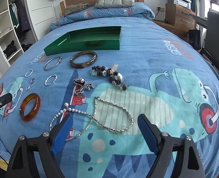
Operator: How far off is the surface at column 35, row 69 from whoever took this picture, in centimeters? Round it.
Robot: 26 centimeters
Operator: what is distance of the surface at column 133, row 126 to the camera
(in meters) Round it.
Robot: 0.13 meters
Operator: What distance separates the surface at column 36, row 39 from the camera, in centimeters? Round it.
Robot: 107 centimeters
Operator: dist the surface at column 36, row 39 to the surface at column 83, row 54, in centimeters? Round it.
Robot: 159 centimeters
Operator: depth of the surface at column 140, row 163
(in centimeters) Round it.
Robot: 9 centimeters
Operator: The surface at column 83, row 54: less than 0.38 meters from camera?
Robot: yes
